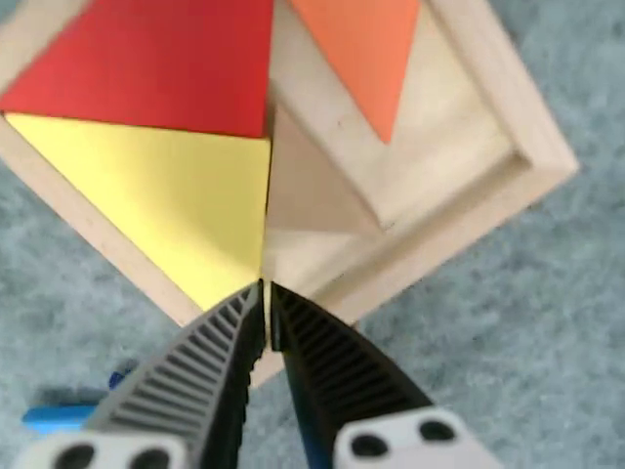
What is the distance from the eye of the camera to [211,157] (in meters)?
0.112

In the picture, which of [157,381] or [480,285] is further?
[480,285]

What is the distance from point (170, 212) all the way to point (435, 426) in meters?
0.082

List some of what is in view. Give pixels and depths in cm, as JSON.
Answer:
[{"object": "orange triangle", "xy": [366, 48], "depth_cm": 10.0}, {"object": "square wooden tray", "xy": [508, 127], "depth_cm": 11.1}, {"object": "yellow triangle", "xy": [176, 194], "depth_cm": 11.7}, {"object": "red triangle", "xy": [157, 59], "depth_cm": 10.2}]

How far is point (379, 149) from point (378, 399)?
63mm

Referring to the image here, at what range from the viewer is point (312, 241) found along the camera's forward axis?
0.129 meters

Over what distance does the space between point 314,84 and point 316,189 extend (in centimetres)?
2.7

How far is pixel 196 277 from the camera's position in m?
0.130

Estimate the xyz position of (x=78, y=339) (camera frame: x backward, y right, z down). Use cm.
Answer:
(-14.8, -7.4, 3.6)

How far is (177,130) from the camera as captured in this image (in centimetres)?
10.9

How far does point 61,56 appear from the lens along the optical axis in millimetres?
102

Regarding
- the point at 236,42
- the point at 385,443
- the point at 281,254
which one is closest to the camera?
the point at 385,443

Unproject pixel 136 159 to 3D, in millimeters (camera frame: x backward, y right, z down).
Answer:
(-112, -42, -18)

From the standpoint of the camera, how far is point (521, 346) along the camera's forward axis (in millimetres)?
151

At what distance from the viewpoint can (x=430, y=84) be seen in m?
0.108

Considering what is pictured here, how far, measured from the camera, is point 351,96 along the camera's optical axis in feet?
0.358

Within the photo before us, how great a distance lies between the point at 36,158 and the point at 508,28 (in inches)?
4.67

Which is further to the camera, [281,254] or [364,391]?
[281,254]
